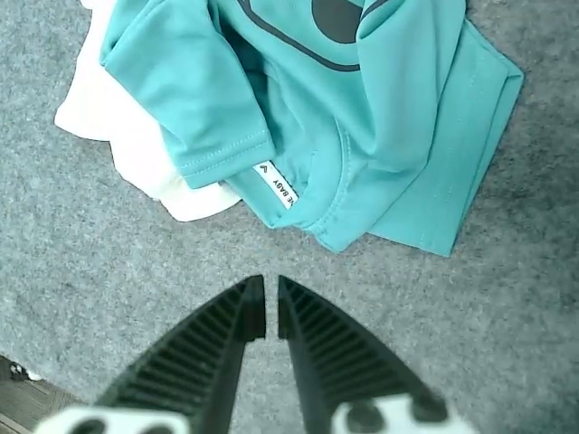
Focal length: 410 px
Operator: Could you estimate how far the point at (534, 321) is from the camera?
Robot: Approximately 0.231m
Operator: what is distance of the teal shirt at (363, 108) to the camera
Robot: Approximately 0.215m
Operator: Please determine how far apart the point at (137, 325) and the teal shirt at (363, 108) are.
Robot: Approximately 0.211m
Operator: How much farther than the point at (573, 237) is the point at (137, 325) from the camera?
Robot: Approximately 0.063m
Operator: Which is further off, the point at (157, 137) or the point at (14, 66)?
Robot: The point at (14, 66)
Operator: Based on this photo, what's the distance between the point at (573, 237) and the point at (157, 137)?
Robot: Approximately 0.240m
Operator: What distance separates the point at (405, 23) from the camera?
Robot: Approximately 0.199m
